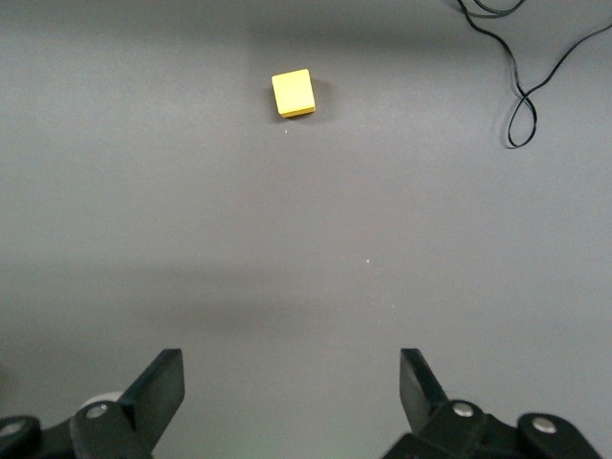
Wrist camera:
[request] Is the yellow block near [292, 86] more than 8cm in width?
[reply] No.
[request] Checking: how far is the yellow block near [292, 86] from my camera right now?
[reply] Approximately 19.6in.
